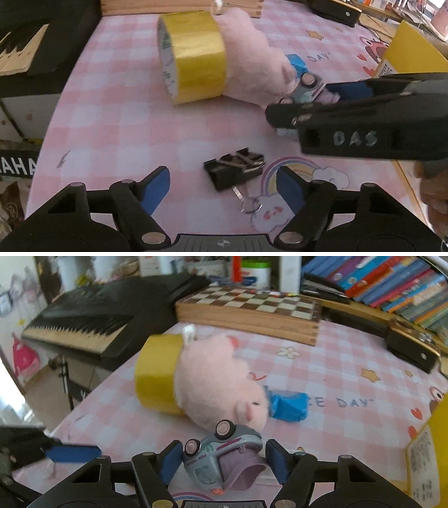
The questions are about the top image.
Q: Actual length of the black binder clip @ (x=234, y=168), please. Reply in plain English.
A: Somewhere around 4.5 centimetres.
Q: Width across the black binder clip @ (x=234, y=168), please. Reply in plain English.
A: Best guess: 2.6 centimetres.
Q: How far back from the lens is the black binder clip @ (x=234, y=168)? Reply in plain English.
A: It's 17.0 centimetres away.
